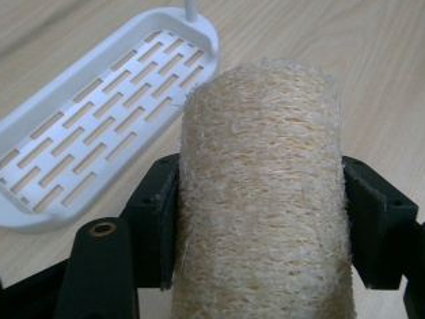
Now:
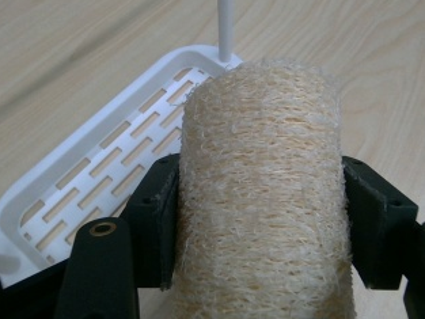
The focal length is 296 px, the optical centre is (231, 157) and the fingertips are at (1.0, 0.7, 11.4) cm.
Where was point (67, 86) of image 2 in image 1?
[41, 48]
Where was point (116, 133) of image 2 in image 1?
[88, 90]
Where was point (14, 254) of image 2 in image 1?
out of view
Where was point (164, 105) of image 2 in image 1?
[136, 64]
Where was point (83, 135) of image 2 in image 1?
[55, 87]
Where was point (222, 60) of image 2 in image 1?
[189, 20]
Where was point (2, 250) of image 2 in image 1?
out of view
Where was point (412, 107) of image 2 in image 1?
[370, 64]
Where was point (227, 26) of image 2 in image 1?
out of view
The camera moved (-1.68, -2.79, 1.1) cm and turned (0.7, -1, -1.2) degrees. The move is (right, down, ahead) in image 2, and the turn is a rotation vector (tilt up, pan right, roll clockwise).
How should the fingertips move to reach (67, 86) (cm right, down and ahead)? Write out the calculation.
In image 1: (41, 48)
Lens distortion: small
With the camera's turn undone = (41, 48) rotated by (-0.7, 1, 1.2) degrees = (51, 49)
Disparity in y = 49 − 86 = -37 px
Pixels from centre = 49 − 157 = -108 px
Depth = (focal length × move down − pixels from centre × move ahead) / disparity = (296 × (-2.79) − (-108) × 1.1) / (-37) = (-825.84 − (-118.8)) / (-37) = -707.04 / (-37) = 19.1 cm
Right of the camera ≈ -10.7 cm
Down from the camera ≈ -4.7 cm
From the fingertips = (right, down, depth) − fingertips = (-10.7, -4.7, 19.1) − (1.0, 0.7, 11.4) = (-11.7, -5.4, 7.7) cm
Is that point where the fingertips would close? no
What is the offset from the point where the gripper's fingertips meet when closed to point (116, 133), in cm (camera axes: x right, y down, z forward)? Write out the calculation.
In image 1: (88, 90)
Lens distortion: small
With the camera's turn undone = (88, 90) rotated by (-0.7, 1, 1.2) degrees = (96, 91)
Disparity in y = 91 − 133 = -42 px
Pixels from centre = 91 − 157 = -66 px
Depth = (focal length × move down − pixels from centre × move ahead) / disparity = (296 × (-2.79) − (-66) × 1.1) / (-42) = (-825.84 − (-72.6)) / (-42) = -753.24 / (-42) = 17.9 cm
Right of the camera = (x − centre x) × depth / focal length = (116 − 231) × 17.9 / 296 = -7.0 cm
Down from the camera = (y − centre y) × depth / focal length = (133 − 157) × 17.9 / 296 = -1.5 cm
From the fingertips = (right, down, depth) − fingertips = (-7.0, -1.5, 17.9) − (1.0, 0.7, 11.4) = (-8.0, -2.2, 6.5) cm
Is that point where the fingertips would close? no
